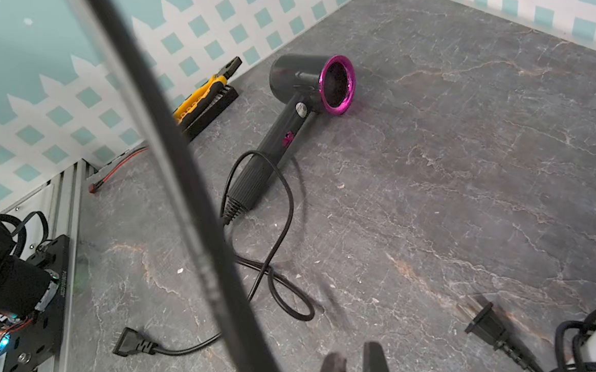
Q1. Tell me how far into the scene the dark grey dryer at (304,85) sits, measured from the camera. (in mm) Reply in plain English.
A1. The dark grey dryer at (304,85) is at a depth of 469 millimeters.

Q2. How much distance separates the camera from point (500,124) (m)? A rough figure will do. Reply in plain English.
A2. From the lens, point (500,124) is about 0.36 meters away.

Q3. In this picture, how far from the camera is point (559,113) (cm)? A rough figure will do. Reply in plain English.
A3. Point (559,113) appears at a camera distance of 33 centimeters.

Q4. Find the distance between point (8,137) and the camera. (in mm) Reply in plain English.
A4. The estimated depth of point (8,137) from the camera is 693 millimeters.

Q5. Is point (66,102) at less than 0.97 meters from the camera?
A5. yes

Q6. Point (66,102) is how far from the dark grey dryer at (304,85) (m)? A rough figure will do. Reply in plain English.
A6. The straight-line distance between the dark grey dryer at (304,85) and point (66,102) is 0.48 meters.

